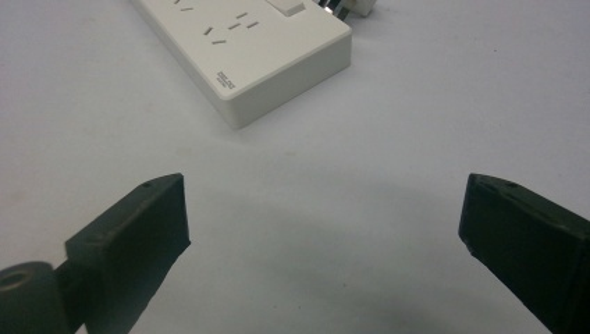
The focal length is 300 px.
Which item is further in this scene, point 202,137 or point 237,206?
point 202,137

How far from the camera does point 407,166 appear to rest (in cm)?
15.2

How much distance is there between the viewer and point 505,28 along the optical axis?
20.1 cm

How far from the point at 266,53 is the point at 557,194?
159mm

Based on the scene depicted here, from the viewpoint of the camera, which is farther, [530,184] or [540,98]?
[540,98]

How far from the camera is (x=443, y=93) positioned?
0.175m

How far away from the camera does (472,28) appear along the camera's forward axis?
0.203 m

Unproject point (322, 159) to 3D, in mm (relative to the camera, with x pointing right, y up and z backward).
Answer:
(14, 4, -157)

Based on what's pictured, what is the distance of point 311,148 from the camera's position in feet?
0.530

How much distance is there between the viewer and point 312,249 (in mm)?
133

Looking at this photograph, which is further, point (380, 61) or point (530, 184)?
point (380, 61)

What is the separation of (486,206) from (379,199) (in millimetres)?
62

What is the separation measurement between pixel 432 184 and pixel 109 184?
0.539ft

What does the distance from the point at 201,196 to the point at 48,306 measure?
0.101 meters

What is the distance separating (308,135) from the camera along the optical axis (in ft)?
0.545

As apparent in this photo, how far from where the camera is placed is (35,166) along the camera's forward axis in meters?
0.167

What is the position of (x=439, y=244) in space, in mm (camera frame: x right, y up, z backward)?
(63, -34, -131)
